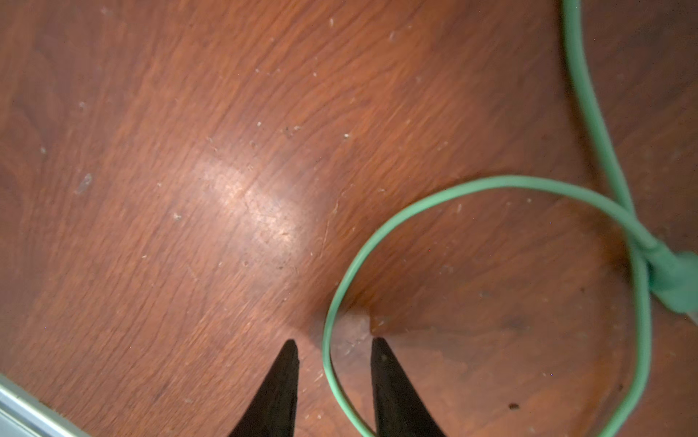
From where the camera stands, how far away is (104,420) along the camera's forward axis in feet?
0.45

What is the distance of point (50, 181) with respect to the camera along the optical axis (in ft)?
0.33

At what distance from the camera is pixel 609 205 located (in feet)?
0.27

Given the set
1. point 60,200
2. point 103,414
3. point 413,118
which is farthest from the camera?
point 103,414

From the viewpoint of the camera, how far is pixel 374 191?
88 mm

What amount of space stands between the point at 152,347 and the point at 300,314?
0.253ft

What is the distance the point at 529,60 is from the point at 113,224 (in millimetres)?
161

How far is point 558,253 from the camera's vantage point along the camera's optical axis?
0.09 m

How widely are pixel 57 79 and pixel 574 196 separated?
186 millimetres

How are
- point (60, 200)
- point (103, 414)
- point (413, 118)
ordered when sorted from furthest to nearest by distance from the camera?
point (103, 414), point (60, 200), point (413, 118)

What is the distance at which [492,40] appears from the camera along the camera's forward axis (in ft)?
0.24

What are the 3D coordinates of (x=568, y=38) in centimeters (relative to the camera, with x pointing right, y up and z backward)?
(6.8, 4.7, -7.1)

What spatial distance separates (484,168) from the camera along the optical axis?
8.3cm

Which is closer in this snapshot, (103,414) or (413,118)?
(413,118)

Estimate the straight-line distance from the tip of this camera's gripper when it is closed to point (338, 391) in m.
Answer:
0.03

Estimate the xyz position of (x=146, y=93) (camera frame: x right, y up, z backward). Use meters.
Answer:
(-0.067, 0.040, -0.087)

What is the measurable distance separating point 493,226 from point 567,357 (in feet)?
0.20

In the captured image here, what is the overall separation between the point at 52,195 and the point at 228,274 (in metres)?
0.08

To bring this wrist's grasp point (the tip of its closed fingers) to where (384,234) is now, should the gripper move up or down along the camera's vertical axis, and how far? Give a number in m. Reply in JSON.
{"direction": "up", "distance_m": 0.043}

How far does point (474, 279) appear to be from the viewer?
93 mm

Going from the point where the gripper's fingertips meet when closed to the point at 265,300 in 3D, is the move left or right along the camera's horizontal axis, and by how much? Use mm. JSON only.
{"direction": "left", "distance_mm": 28}

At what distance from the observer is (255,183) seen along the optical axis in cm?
9.2

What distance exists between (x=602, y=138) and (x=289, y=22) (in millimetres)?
104

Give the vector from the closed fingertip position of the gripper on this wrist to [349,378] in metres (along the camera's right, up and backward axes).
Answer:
(0.008, -0.020, -0.018)

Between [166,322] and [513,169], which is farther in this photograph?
[166,322]

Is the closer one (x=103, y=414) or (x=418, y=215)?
(x=418, y=215)

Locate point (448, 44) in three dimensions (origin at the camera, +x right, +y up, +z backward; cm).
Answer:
(3.5, 4.8, -7.5)
